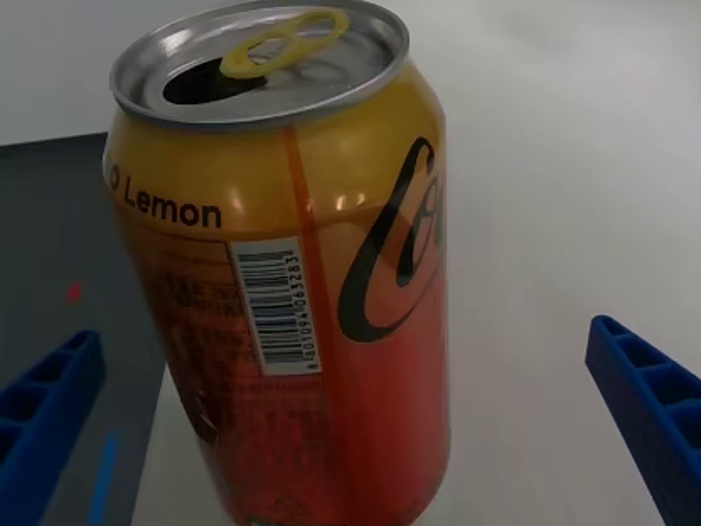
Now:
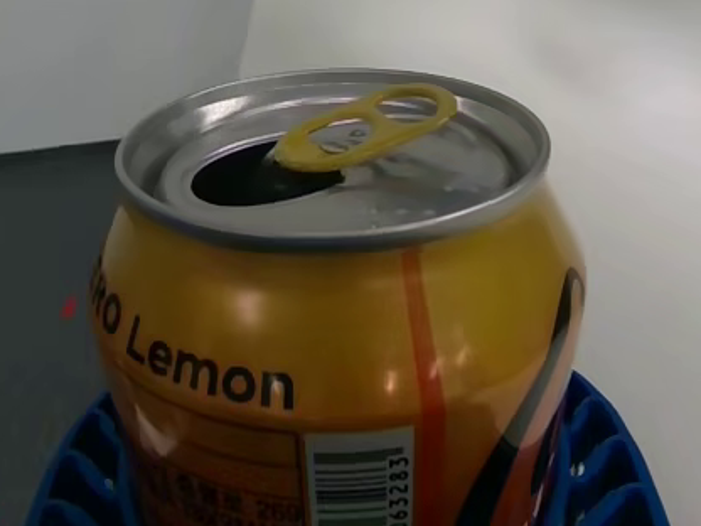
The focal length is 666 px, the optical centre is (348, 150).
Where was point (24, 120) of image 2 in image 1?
[25, 115]
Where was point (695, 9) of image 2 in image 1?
out of view
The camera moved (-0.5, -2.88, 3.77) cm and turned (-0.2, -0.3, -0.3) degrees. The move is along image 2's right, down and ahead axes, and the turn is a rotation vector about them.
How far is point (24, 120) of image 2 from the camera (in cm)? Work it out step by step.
Same point in image 1: (25, 115)
Lens distortion: small
Corrected for the turn = (25, 115) rotated by (0.2, 0.3, 0.3) degrees = (29, 111)
Parallax in y = 111 − 120 = -9 px, too small to triangulate
Depth by eye ≈ 182.1 cm
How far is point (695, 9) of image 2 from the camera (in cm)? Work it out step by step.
Same point in image 1: out of view, so can't triangulate
Depth by eye ≈ 44.8 cm
